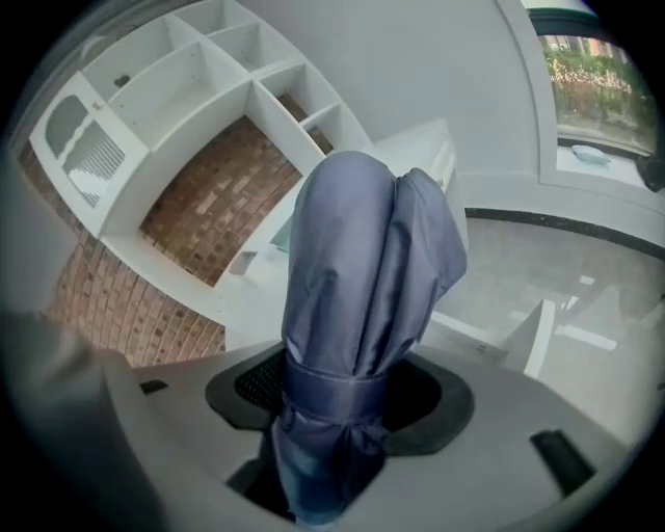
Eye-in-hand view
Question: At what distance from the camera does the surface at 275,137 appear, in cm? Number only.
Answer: 55.9

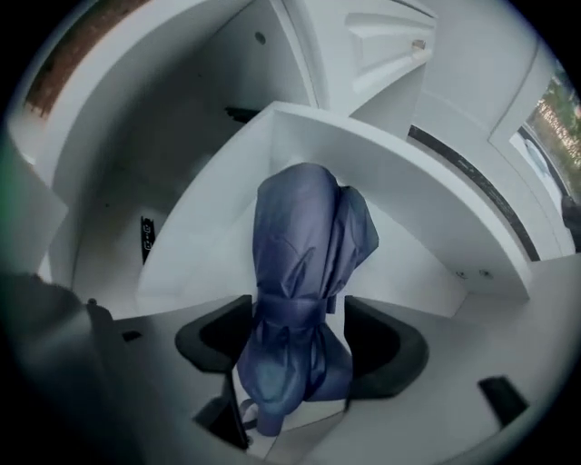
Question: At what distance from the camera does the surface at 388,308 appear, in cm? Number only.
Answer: 6.9

